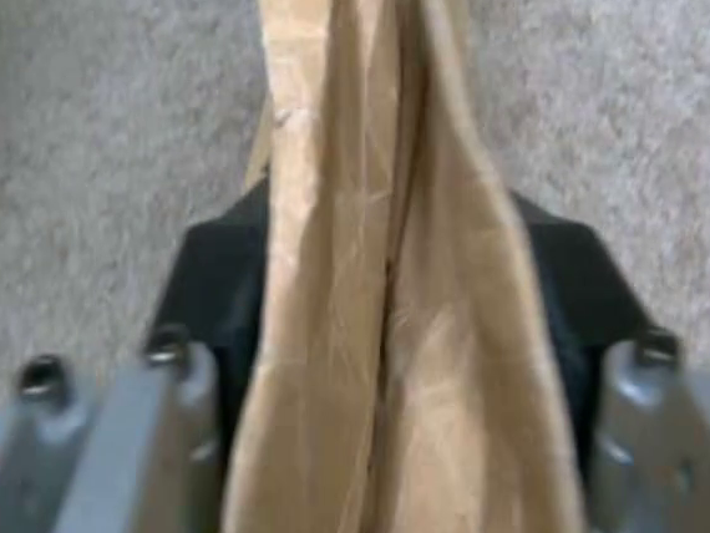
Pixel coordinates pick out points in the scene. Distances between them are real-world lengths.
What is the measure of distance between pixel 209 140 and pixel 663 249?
0.123 m

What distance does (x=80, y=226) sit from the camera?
0.460 ft

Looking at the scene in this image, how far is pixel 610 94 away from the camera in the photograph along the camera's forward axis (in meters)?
0.183

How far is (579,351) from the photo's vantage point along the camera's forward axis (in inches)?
3.45

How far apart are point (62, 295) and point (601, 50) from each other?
16.2 centimetres

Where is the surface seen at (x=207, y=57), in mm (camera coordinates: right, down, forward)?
(-41, -43, 162)

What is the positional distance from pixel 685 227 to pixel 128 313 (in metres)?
0.147

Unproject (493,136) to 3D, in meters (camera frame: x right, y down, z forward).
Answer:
(0.038, -0.027, 0.169)

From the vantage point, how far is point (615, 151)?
17.5 cm

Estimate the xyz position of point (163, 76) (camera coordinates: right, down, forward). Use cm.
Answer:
(-5.1, -3.8, 15.8)

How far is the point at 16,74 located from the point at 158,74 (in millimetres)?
36

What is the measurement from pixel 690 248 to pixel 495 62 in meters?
0.066

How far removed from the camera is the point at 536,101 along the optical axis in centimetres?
17.6

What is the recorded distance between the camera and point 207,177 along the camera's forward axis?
149 mm

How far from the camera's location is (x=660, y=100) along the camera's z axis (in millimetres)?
185

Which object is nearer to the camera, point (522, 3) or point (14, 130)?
point (14, 130)

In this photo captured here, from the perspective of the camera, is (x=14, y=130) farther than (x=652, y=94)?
No

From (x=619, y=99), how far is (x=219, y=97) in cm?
11.8

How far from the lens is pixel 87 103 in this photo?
0.498ft

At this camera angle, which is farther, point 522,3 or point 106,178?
point 522,3

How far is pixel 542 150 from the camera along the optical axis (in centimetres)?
17.0
